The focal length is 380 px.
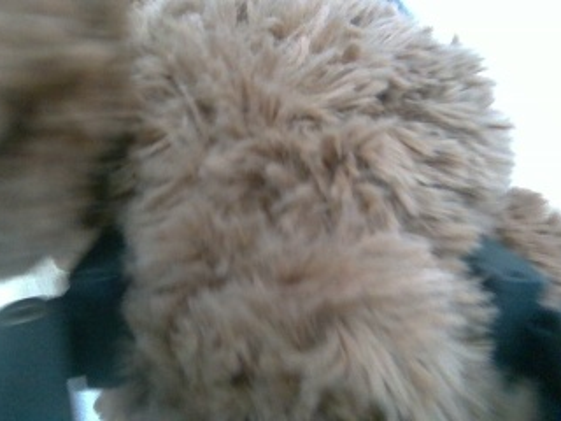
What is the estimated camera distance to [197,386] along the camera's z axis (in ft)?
0.207

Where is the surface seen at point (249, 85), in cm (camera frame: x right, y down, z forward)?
(-0.6, -2.5, 7.5)

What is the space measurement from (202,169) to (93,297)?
0.030m

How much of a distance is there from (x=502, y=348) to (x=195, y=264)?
0.057m

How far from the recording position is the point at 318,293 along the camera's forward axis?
6.5 centimetres

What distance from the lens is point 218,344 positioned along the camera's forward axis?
0.062 metres

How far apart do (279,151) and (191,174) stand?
17 mm

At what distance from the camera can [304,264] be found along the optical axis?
0.066 metres

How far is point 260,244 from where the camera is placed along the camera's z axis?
0.066m

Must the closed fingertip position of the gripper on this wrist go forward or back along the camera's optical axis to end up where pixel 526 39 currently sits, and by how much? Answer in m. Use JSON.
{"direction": "forward", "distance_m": 0.121}

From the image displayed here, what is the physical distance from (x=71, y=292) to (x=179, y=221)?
0.023m

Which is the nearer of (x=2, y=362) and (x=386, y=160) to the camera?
(x=2, y=362)

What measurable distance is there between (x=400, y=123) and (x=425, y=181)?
13mm

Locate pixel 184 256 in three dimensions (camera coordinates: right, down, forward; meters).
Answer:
(-0.017, 0.008, 0.066)

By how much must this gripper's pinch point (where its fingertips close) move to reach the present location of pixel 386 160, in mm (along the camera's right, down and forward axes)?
(20, -16, -40)

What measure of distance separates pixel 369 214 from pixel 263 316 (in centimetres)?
2.6

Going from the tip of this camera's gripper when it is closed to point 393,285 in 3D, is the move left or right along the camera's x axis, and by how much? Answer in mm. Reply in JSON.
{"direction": "right", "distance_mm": 19}

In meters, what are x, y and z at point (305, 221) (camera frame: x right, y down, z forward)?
(0.004, 0.002, 0.068)

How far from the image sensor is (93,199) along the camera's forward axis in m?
0.075

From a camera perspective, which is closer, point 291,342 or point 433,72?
point 291,342

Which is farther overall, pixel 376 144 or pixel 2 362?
pixel 376 144

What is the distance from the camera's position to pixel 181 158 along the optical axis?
0.071m

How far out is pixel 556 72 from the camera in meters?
0.217

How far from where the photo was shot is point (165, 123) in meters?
0.073

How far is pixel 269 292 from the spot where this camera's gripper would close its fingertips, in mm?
49
